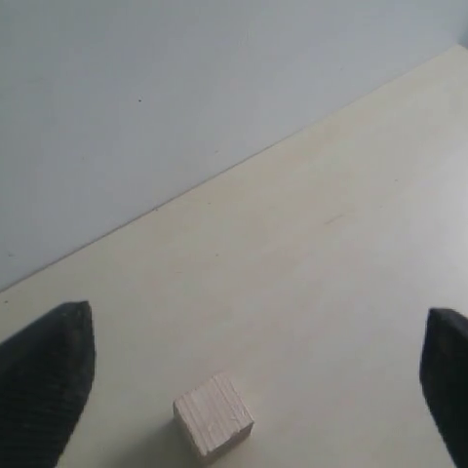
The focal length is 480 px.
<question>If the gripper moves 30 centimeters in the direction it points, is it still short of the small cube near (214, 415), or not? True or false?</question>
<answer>false</answer>
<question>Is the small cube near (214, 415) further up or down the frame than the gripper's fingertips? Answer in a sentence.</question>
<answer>The small cube near (214, 415) is further down in the frame.</answer>
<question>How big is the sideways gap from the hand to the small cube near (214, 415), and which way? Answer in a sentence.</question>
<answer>That's 3.8 centimeters left.</answer>
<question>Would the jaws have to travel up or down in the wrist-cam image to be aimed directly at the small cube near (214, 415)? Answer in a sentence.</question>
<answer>Move down in the image.</answer>
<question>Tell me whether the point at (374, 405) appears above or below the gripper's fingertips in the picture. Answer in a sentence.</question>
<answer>The point at (374, 405) appears below the gripper's fingertips in the picture.</answer>
